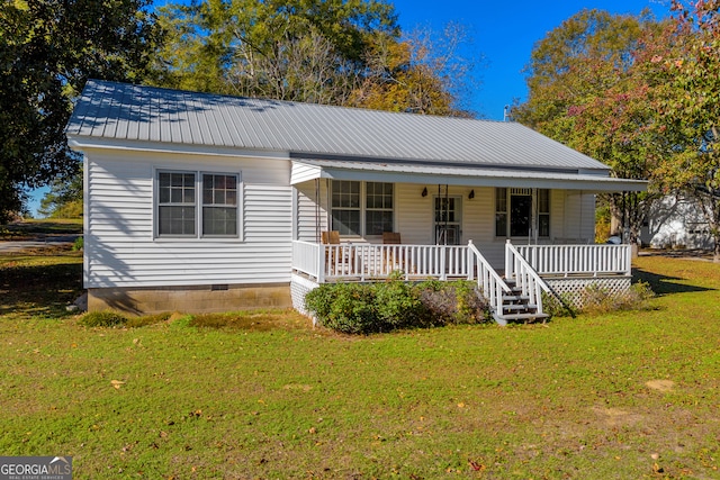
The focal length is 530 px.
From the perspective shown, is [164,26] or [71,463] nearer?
[71,463]

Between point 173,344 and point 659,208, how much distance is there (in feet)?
106

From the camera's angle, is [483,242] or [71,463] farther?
[483,242]

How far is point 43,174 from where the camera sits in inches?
622

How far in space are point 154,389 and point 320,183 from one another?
688 cm

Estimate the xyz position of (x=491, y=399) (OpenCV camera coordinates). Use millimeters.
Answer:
(1513, 1844, 6137)

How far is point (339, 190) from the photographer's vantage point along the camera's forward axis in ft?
42.4

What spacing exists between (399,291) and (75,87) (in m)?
12.6

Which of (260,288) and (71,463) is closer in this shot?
(71,463)

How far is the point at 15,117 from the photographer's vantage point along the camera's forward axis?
1215 cm

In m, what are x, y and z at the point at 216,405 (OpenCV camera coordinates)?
(-1.56, 1.80, 5.80)

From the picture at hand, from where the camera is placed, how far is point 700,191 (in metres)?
23.2

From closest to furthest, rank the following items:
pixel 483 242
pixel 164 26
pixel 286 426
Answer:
pixel 286 426 → pixel 483 242 → pixel 164 26

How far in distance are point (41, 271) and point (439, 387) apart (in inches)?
615

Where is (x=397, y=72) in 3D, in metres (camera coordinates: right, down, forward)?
(2.34, -10.42, 33.06)

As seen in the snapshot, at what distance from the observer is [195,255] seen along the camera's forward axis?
11.4 meters

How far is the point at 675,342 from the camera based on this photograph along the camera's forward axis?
899 centimetres

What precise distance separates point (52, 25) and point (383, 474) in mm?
16382

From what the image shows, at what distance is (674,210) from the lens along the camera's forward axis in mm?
32031

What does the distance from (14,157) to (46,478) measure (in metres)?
10.8

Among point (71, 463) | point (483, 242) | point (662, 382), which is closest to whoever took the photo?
point (71, 463)

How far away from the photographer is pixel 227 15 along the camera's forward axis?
3375 centimetres

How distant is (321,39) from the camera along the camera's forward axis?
101 feet
